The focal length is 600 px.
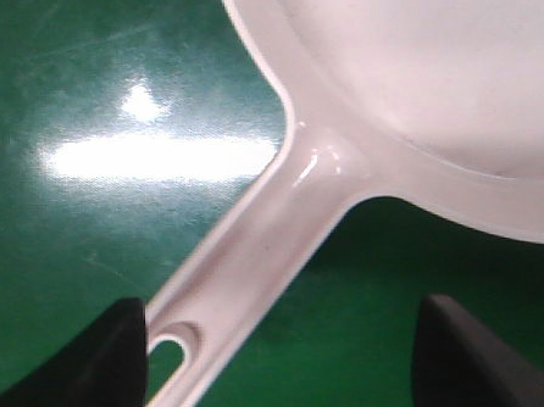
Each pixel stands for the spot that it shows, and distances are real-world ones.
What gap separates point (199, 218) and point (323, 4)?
106 millimetres

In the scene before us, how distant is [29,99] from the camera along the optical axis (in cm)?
27.0

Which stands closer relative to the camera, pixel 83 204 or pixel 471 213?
pixel 471 213

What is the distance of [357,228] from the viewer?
26.0cm

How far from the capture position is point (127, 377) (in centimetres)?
11.0

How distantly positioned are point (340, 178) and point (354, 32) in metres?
0.086

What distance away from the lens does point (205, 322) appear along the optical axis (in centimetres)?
18.7

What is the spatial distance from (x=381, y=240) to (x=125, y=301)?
160 mm

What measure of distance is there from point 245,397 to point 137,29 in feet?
0.561

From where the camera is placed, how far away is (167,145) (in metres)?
0.263

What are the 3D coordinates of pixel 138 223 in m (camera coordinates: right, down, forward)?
(-0.060, 0.009, 0.271)

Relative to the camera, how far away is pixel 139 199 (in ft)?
0.883

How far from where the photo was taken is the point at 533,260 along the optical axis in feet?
0.826

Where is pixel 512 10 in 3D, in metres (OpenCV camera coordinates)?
(0.096, -0.077, 0.237)

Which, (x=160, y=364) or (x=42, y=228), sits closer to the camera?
(x=160, y=364)

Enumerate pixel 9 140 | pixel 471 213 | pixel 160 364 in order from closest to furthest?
1. pixel 471 213
2. pixel 160 364
3. pixel 9 140

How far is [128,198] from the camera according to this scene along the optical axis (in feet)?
0.885

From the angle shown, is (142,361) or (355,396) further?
(355,396)

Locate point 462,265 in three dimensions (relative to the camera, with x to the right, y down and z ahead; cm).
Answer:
(8.1, 2.6, 25.6)

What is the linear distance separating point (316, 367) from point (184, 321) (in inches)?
4.12

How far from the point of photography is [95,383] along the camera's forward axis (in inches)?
3.64

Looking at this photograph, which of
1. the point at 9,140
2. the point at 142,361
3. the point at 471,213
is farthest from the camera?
the point at 9,140

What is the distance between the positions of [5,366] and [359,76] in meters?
0.211
